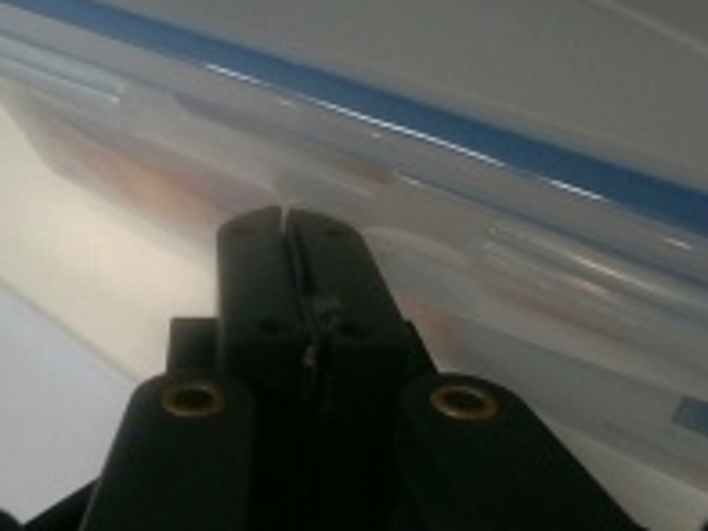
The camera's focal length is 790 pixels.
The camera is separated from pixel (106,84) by 107 mm.
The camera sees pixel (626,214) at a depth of 78 mm.
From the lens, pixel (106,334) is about 164 mm away.
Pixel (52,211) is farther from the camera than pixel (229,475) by 113 mm.
